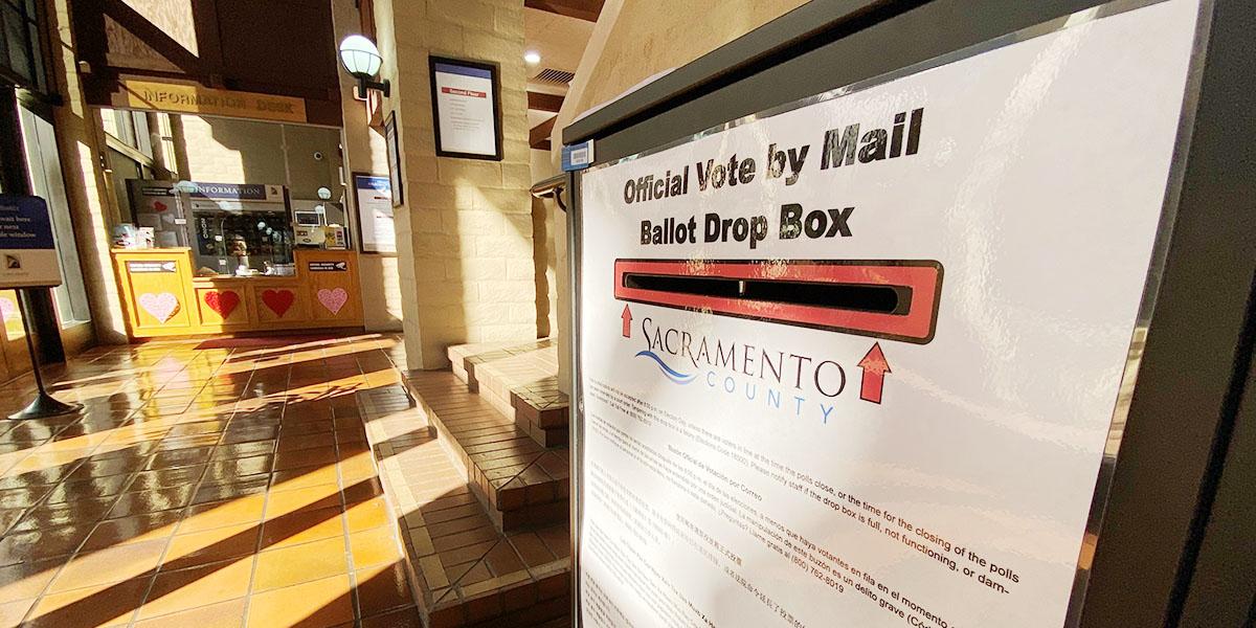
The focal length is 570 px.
1. Is the black stanchion post's width under 0.4 m?
Yes.
2. what is distance of the black stanchion post to the camera
(Unit: m)
Approx. 3.57 m.
